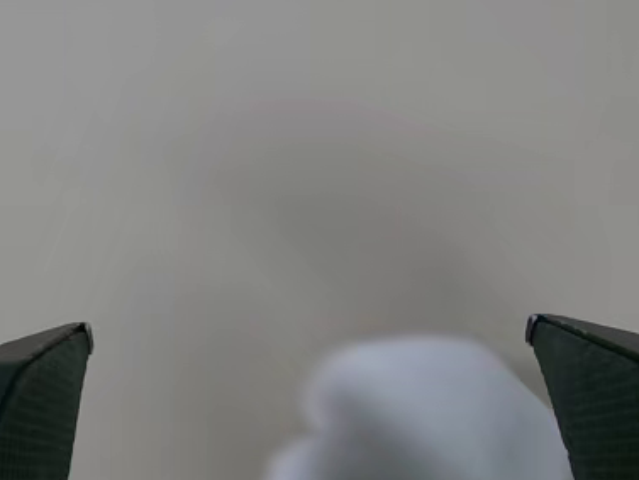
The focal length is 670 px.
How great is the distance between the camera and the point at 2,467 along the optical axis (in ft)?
0.210

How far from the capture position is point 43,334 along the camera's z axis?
9.0 cm

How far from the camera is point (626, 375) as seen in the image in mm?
83

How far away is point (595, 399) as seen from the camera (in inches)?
3.52

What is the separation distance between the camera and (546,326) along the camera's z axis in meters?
0.107
